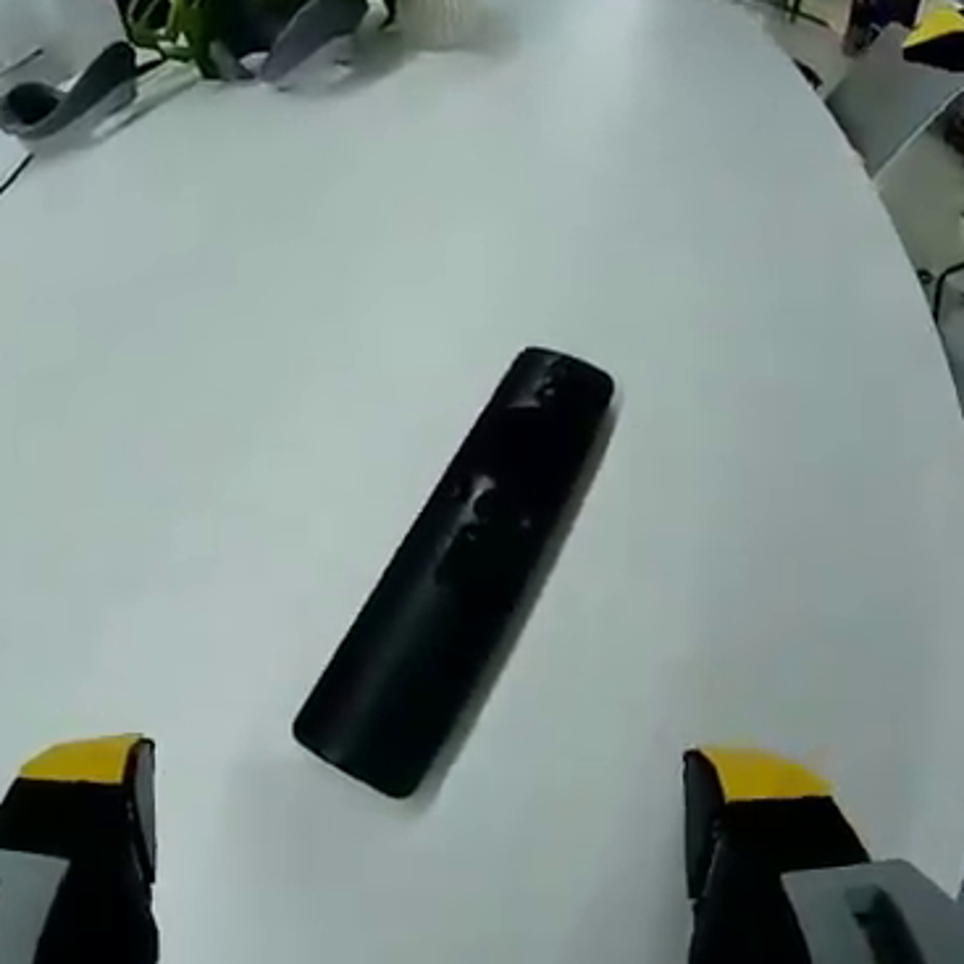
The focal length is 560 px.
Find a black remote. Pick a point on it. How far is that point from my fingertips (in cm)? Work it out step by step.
Where the fingertips would meet: pixel (417, 690), depth ≈ 12.4 cm
Black remote: pixel (379, 715), depth ≈ 13.3 cm
Ahead = object depth − fingertip depth = 13.3 − 12.4 = 0.9 cm
Right of the fingertips ≈ -1.0 cm
Down from the fingertips ≈ 1.1 cm
Straight-line distance = √(ahead² + right² + down²) = √(0.9² + (-1.0)² + 1.1²) = 1.7 cm
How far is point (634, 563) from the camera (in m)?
0.162
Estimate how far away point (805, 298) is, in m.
0.222
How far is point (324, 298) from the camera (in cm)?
23.0
